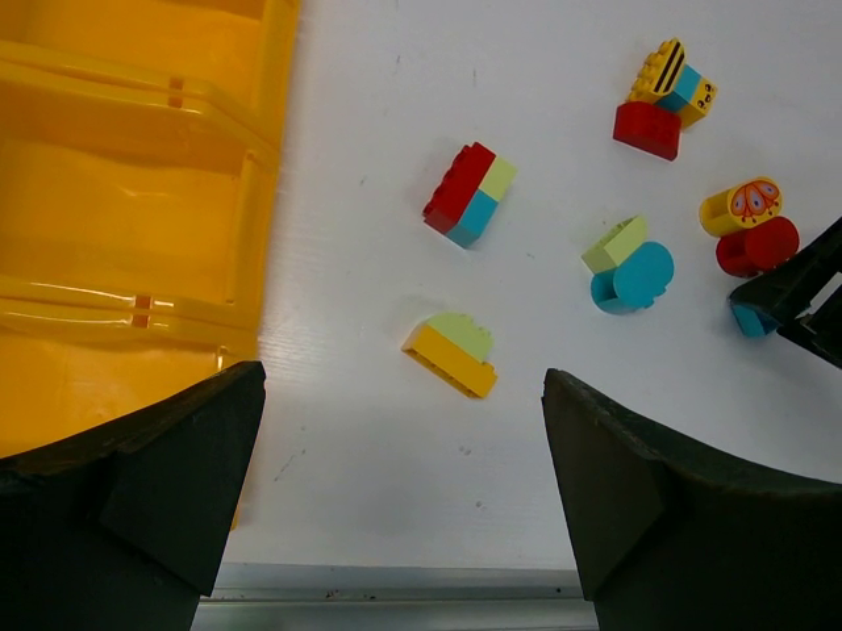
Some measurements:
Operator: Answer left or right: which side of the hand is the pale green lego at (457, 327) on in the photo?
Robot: Right
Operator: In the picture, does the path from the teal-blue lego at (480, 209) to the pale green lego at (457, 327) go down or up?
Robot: Down
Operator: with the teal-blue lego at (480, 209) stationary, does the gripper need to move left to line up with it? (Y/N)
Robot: N
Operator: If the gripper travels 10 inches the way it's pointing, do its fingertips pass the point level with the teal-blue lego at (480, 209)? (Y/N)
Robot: Y
